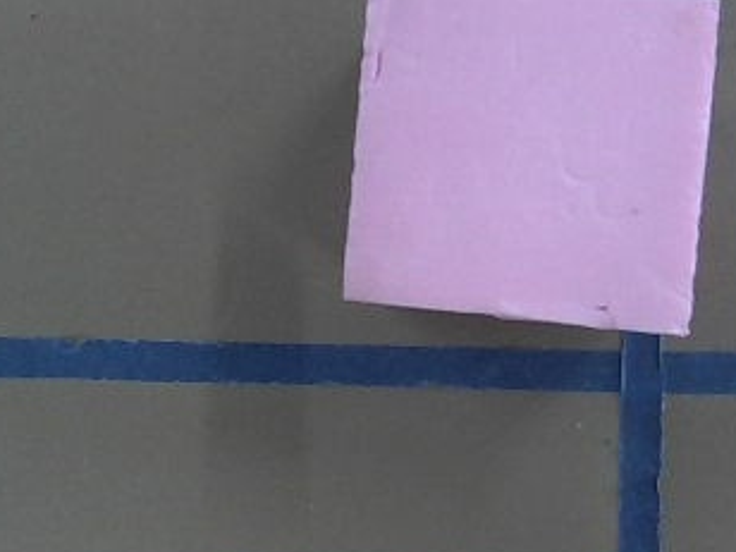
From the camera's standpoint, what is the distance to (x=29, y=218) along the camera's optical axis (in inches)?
10.27

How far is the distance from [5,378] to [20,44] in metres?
0.08

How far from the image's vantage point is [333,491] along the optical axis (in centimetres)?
26.0

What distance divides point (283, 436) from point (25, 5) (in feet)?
0.39

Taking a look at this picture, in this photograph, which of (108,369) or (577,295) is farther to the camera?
(108,369)

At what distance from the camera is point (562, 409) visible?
0.26 m

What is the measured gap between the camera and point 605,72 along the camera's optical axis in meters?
0.20

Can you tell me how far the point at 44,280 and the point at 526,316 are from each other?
0.404 feet

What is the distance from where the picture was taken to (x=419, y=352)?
0.26 m

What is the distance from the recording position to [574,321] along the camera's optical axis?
197mm

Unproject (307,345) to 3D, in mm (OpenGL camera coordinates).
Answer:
(-14, -16, -259)

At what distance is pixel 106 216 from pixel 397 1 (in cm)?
9.9

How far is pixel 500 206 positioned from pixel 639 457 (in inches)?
3.53

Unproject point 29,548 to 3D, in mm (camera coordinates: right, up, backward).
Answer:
(-81, -65, -264)

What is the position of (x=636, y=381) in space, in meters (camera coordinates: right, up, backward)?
(0.062, -0.024, -0.256)

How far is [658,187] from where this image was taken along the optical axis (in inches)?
7.68

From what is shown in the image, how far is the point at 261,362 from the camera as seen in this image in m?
0.26

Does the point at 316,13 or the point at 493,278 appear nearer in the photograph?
the point at 493,278

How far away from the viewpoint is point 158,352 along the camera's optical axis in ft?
0.85

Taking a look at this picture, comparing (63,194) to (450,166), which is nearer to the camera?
(450,166)

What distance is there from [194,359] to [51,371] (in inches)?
1.36
